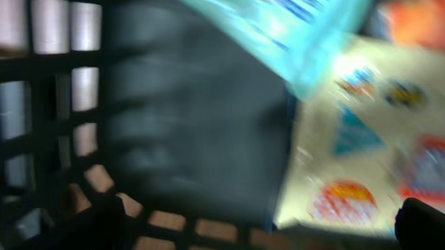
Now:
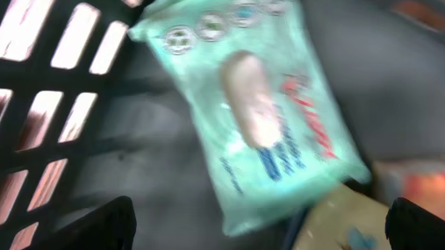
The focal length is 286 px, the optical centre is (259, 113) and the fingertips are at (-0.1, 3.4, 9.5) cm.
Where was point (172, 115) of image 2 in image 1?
[168, 12]
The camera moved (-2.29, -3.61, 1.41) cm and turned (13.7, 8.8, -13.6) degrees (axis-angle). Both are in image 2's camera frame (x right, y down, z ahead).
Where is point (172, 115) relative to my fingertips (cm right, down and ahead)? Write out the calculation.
Same point in image 1: (168, 12)
Lens distortion: small
Without the rotation = (168, 12) rotated by (-13.7, -8.8, 13.6) degrees = (143, 57)
Disparity in y = 57 - 115 = -58 px
Pixels from centre = 57 - 113 = -56 px
Depth = (focal length * move down - pixels from centre * move ahead) / disparity = (286 * (-3.61) - (-56) * 1.41) / (-58) = (-1032.46 - (-78.96)) / (-58) = -953.5 / (-58) = 16.4 cm
Right of the camera = (x - centre x) * depth / focal length = (172 - 259) * 16.4 / 286 = -5.0 cm
Down from the camera = (y - centre y) * depth / focal length = (115 - 113) * 16.4 / 286 = 0.1 cm
Offset = (right, down, depth) - fingertips = (-5.0, 0.1, 16.4) - (-0.1, 3.4, 9.5) = (-4.9, -3.3, 6.9) cm
Between the fingers? no
